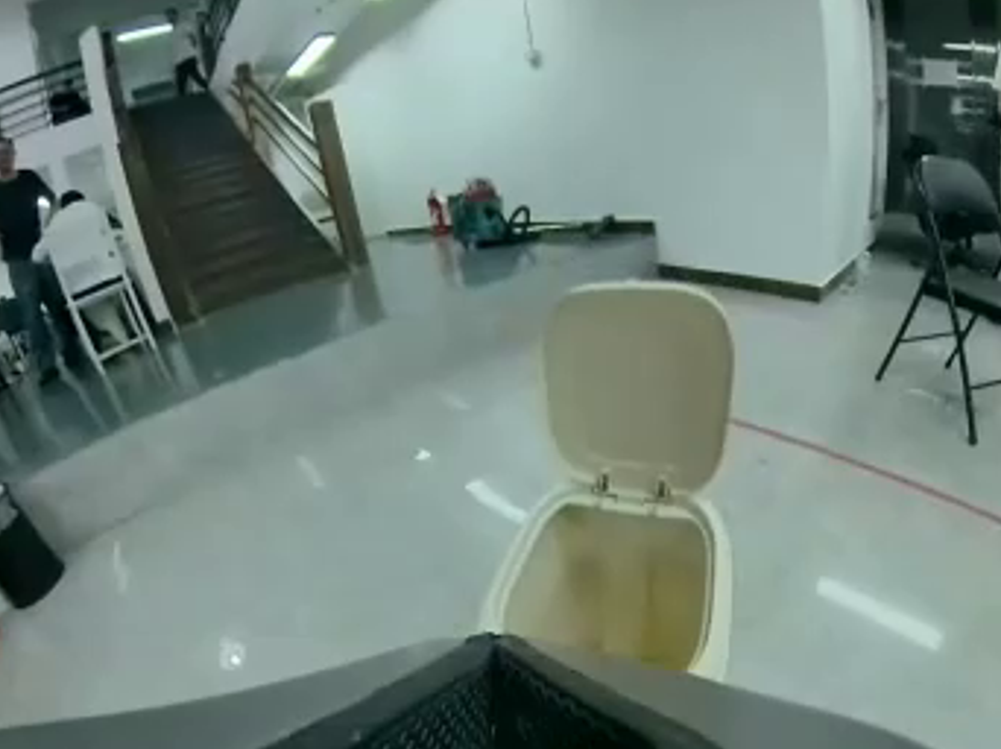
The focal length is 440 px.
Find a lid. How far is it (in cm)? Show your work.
Location: (639, 361)
Endpoints: (545, 386), (730, 386)
Size in pixels = 730 - 545 = 185 px
True size ≈ 18.1 cm
Depth = focal length × true size / size in pixels = 440 × 18.1 / 185 = 43.0 cm
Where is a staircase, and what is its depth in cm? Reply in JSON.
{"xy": [244, 241], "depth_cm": 299.0}
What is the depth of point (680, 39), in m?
1.82
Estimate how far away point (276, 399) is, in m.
1.45
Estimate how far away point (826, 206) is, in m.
1.75
